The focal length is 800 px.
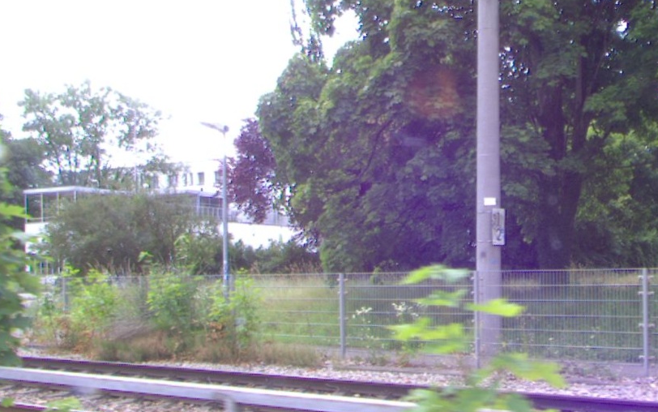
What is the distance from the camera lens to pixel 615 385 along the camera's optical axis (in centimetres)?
922

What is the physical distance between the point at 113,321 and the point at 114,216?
1277 cm

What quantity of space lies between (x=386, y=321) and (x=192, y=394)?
7.94 m

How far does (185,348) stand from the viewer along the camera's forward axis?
14.4m

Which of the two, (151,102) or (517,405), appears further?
(151,102)

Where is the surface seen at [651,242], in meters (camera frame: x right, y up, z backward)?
(17.71, -1.79, -41.55)

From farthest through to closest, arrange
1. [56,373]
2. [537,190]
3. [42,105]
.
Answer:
[42,105] → [537,190] → [56,373]

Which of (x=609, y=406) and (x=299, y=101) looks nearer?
(x=609, y=406)

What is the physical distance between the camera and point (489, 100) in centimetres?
1370

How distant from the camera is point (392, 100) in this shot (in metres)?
14.8

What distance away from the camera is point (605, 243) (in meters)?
37.1

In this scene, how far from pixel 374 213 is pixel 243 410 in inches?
309

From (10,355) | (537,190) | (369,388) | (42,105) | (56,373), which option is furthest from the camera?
(42,105)

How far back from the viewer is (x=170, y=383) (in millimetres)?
11958

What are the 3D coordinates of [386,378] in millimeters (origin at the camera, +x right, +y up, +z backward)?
(815, -2328, -11145)

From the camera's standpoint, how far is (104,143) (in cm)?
8030

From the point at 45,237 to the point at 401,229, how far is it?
52.0 ft

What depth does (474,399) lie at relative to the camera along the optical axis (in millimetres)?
8821

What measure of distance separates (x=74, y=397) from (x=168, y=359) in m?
3.92

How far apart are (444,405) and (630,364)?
433 centimetres

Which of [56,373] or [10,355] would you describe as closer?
[56,373]

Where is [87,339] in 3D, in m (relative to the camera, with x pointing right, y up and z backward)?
(-4.17, -2.31, -15.13)

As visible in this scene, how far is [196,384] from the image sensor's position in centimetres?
1154
